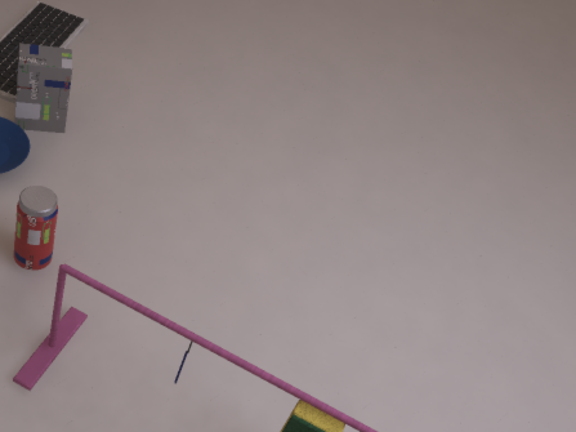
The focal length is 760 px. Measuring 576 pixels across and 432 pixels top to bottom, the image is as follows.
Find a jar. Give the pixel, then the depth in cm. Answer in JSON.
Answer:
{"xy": [35, 227], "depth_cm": 114.5}

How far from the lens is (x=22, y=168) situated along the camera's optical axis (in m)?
1.375

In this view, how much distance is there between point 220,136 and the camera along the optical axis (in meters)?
1.614

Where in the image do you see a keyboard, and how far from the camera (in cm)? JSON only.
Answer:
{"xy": [4, 52], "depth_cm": 156.7}

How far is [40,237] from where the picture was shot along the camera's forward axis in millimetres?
1165

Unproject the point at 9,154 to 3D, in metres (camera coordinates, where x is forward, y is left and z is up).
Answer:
(1.384, 0.522, 0.117)

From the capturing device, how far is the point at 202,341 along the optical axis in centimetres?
98.4

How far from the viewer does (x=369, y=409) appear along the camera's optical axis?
124.5 centimetres

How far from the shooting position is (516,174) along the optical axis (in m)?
1.834

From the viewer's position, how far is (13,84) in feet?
4.934

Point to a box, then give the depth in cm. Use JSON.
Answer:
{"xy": [43, 88], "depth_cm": 138.6}

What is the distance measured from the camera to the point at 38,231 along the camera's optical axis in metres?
1.152
